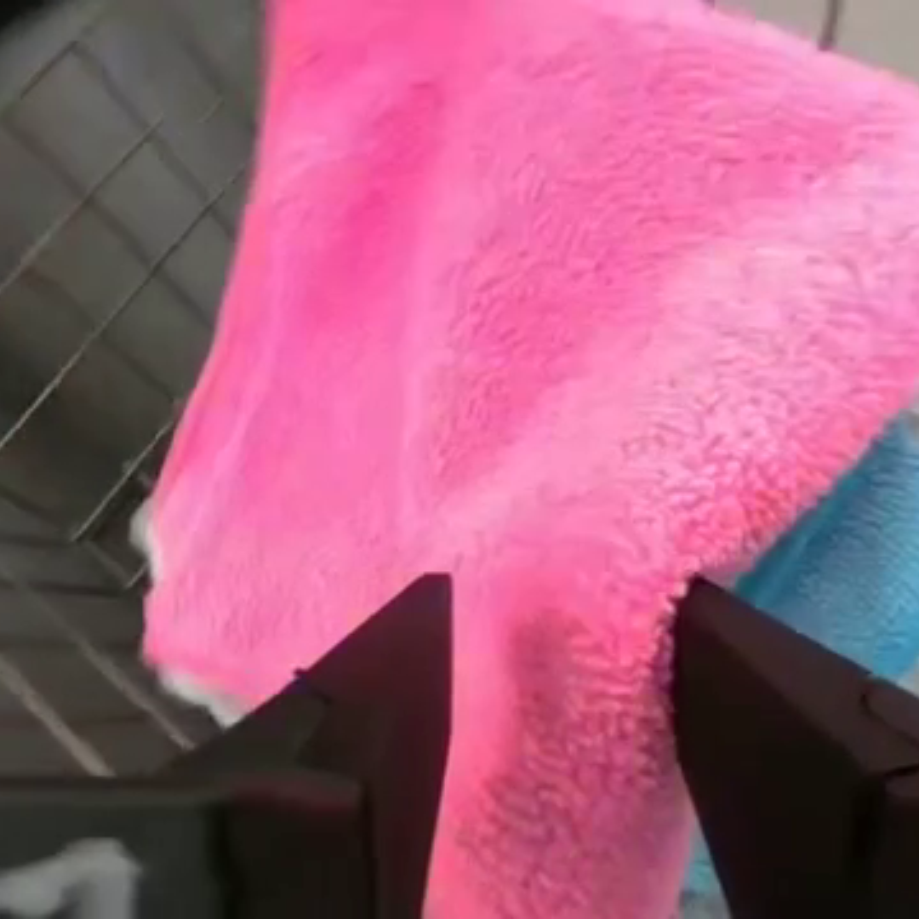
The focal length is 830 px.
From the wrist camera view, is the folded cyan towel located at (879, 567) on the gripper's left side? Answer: nope
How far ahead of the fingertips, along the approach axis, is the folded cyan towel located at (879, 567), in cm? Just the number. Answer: 2.1
